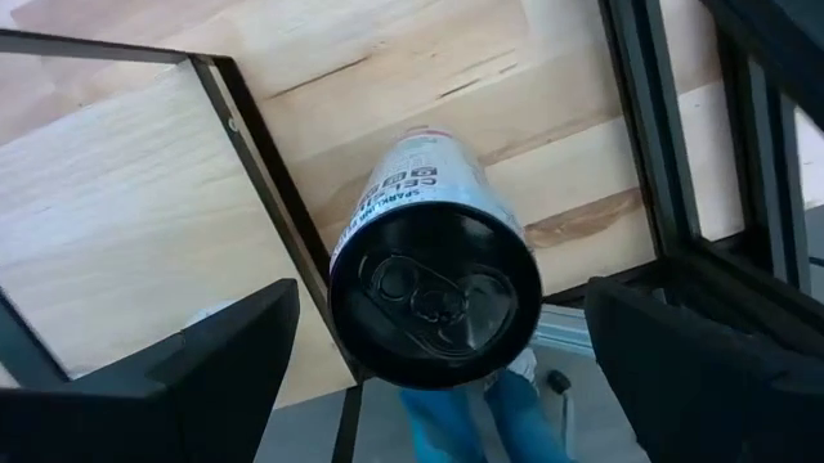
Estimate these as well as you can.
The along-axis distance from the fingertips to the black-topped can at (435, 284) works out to 0.008 metres.
